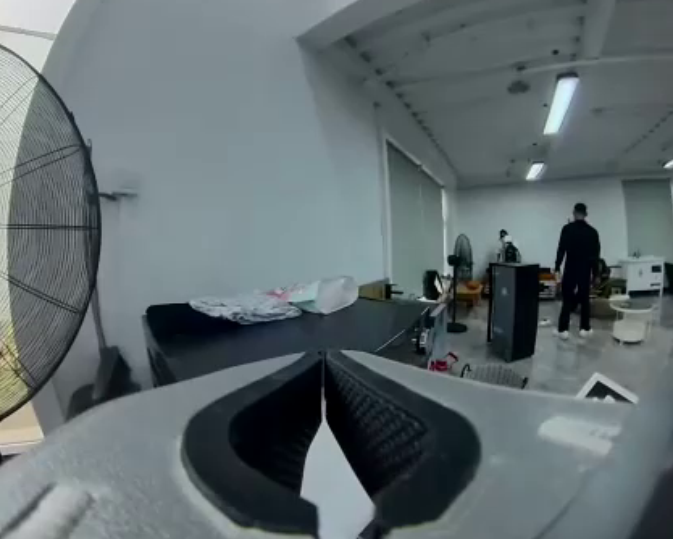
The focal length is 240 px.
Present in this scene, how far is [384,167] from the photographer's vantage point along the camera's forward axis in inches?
84.87

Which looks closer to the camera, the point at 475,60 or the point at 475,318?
the point at 475,60

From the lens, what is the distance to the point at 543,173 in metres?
3.93

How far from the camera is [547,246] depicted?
4062 mm

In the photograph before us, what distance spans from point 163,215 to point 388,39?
204.8cm

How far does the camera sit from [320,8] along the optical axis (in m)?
1.01

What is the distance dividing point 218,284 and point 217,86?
881 mm

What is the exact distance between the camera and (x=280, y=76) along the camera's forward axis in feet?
3.60

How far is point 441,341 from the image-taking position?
185.0 centimetres

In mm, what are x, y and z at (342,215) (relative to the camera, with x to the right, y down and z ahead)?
(46, -375, 1659)

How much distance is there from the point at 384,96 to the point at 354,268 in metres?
1.80

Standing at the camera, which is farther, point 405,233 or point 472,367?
point 405,233

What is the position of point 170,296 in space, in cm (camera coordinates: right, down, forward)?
(-60.0, 11.3, 78.7)

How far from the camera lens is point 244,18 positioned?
83.7 centimetres

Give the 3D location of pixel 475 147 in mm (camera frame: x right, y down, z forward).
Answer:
(2391, -1994, 3495)

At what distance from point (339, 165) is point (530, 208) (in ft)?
15.63

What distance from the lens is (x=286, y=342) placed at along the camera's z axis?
1.451 feet

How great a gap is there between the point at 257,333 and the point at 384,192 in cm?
199.2

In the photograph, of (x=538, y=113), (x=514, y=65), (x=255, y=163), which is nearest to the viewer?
(x=255, y=163)

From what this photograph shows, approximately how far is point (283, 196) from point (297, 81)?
2.529 feet

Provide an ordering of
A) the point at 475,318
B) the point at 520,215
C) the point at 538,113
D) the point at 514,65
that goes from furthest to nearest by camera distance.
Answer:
1. the point at 520,215
2. the point at 475,318
3. the point at 538,113
4. the point at 514,65

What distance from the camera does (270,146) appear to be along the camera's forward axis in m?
1.11

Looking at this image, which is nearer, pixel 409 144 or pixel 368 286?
pixel 368 286
